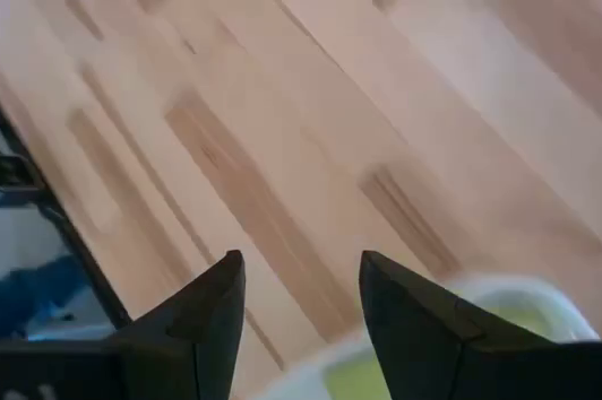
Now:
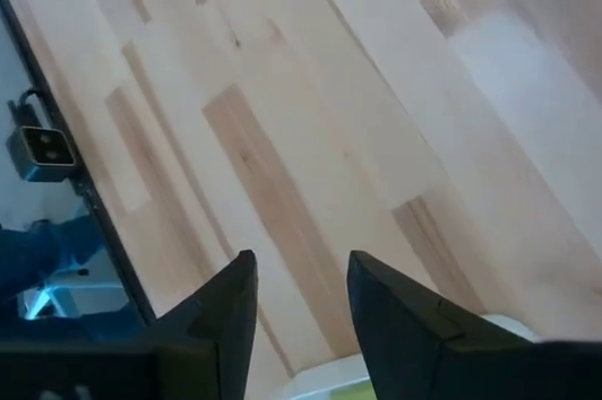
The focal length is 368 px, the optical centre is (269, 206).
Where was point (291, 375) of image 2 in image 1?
[284, 372]
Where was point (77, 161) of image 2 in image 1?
[42, 185]
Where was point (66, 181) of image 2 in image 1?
[31, 205]
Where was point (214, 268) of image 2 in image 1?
[193, 272]
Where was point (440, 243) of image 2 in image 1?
[411, 210]
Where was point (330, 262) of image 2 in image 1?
[310, 250]
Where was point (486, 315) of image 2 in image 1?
[467, 278]
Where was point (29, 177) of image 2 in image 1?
out of view
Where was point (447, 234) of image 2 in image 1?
[416, 200]
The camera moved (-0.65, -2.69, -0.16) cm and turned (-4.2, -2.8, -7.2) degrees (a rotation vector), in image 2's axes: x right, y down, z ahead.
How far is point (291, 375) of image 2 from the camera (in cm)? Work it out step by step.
Same point in image 1: (284, 372)
Lens distortion: small
Corrected for the turn = (284, 372) rotated by (4.2, 2.8, 7.2) degrees = (283, 342)
Shift in y = 342 − 375 = -33 px
Pixels from centre = 342 − 206 = 136 px
Depth = (focal length × move down − pixels from centre × move ahead) / shift = (368 × (-2.69) − 136 × (-0.16)) / (-33) = (-989.92 − (-21.76)) / (-33) = -968.16 / (-33) = 29.3 cm
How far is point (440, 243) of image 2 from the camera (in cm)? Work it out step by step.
Same point in image 1: (411, 210)
Lens distortion: small
Corrected for the turn = (411, 210) rotated by (4.2, 2.8, 7.2) degrees = (432, 202)
Shift in y = 202 − 243 = -41 px
Pixels from centre = 202 − 206 = -4 px
Depth = (focal length × move down − pixels from centre × move ahead) / shift = (368 × (-2.69) − (-4) × (-0.16)) / (-41) = (-989.92 − 0.64) / (-41) = -990.56 / (-41) = 24.2 cm
